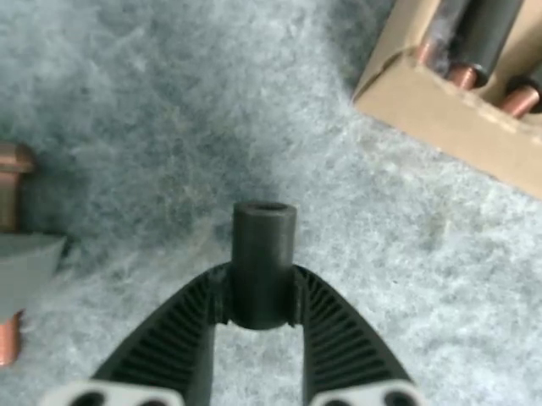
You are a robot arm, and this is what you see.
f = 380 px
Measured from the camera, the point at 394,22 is 12.6 centimetres away.
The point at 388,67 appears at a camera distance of 10.7 centimetres.
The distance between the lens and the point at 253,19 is 14.3 centimetres.
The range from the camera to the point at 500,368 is 14.6 centimetres.
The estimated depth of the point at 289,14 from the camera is 14.4 centimetres.
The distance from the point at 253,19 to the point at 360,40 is 4.1 centimetres.
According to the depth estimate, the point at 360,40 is 14.7 centimetres from the camera.
